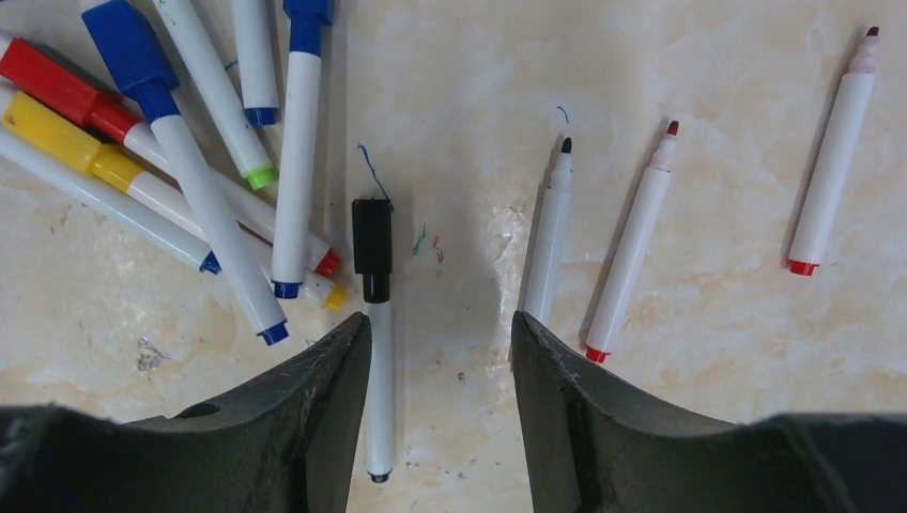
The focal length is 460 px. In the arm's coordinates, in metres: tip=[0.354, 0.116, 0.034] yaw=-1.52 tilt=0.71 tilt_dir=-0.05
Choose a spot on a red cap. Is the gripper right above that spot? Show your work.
Red cap: pixel (89, 106)
Spot straight below the gripper: (438, 309)
Offset right in the picture ≈ -0.100 m
Offset up in the picture ≈ 0.065 m
Picture right, in the arm's axes = (cos(yaw), sin(yaw)) = (cos(-1.52), sin(-1.52)) = (0.051, -0.999)
Picture up, in the arm's axes = (-sin(yaw), cos(yaw)) = (0.999, 0.051)
Move = offset right × picture right + offset up × picture up = -0.100 × (0.051, -0.999) + 0.065 × (0.999, 0.051) = (0.060, 0.103) m
New position = tip + move = (0.354, 0.116) + (0.060, 0.103) = (0.414, 0.219) m
Length of the move = √(0.060² + 0.103²) = 0.119 m
Lined up (within 0.02 m)? 0.119 ≥ 0.02, so no
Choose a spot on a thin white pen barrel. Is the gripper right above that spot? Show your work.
Thin white pen barrel: pixel (615, 301)
Spot straight below the gripper: (438, 309)
Offset right in the picture ≈ 0.063 m
Offset up in the picture ≈ 0.003 m
Picture right, in the arm's axes = (cos(yaw), sin(yaw)) = (cos(-1.52), sin(-1.52)) = (0.051, -0.999)
Picture up, in the arm's axes = (-sin(yaw), cos(yaw)) = (0.999, 0.051)
Move = offset right × picture right + offset up × picture up = 0.063 × (0.051, -0.999) + 0.003 × (0.999, 0.051) = (0.006, -0.063) m
New position = tip + move = (0.354, 0.116) + (0.006, -0.063) = (0.360, 0.053) m
Length of the move = √(0.006² + (-0.063)²) = 0.063 m
Lined up (within 0.02 m)? 0.063 ≥ 0.02, so no
